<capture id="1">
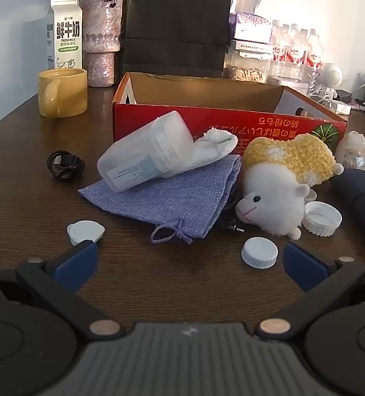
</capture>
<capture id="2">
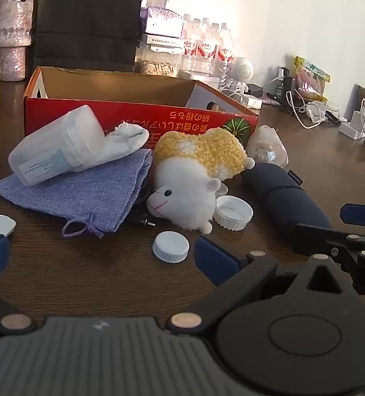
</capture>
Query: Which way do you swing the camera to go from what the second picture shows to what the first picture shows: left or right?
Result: left
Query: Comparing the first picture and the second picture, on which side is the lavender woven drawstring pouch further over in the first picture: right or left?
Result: right
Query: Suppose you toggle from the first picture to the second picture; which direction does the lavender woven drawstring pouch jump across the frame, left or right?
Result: left
